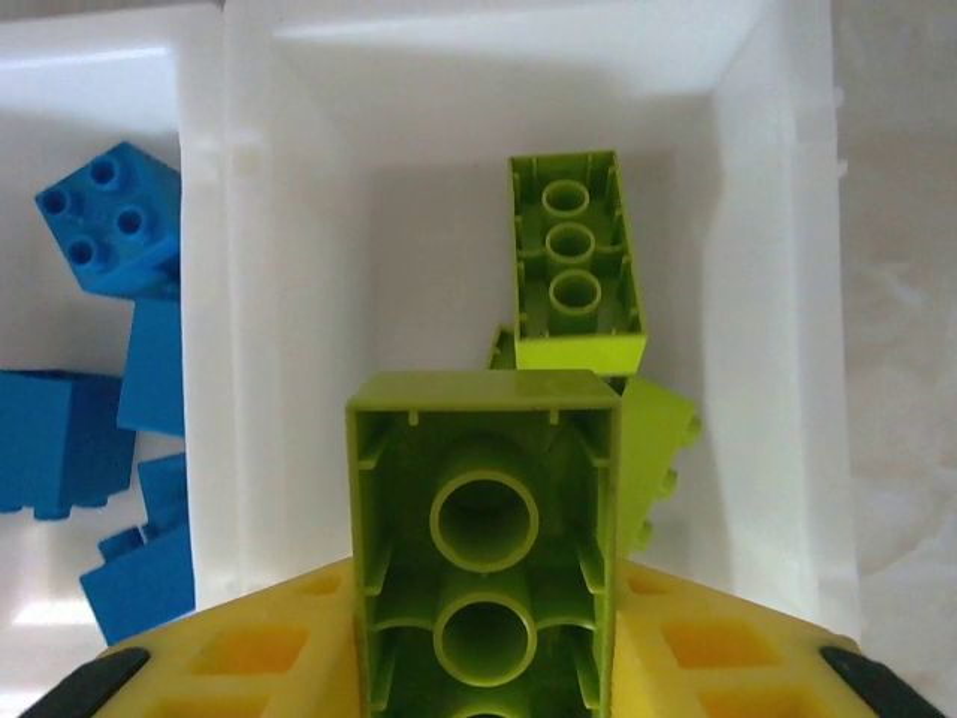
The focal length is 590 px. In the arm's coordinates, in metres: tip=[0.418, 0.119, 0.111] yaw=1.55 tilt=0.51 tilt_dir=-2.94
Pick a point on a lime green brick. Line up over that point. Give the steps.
Lime green brick: pixel (482, 524)
Spot straight below the gripper: (482, 587)
Error right in the image ~ 0.001 m
Error up in the image ~ 0.012 m
Image right, in the arm's axes = (cos(yaw), sin(yaw)) = (cos(1.55), sin(1.55)) = (0.021, 1.000)
Image up, in the arm's axes = (-sin(yaw), cos(yaw)) = (-1.000, 0.021)
Move = error right * image right + error up * image up = 0.001 * (0.021, 1.000) + 0.012 * (-1.000, 0.021) = (-0.012, 0.001) m
New position = tip + move = (0.418, 0.119) + (-0.012, 0.001) = (0.406, 0.120) m
Distance to move = sqrt((-0.012)**2 + 0.001**2) = 0.012 m
Lined up before moving (within 0.02 m)? 0.012 < 0.02, so yes
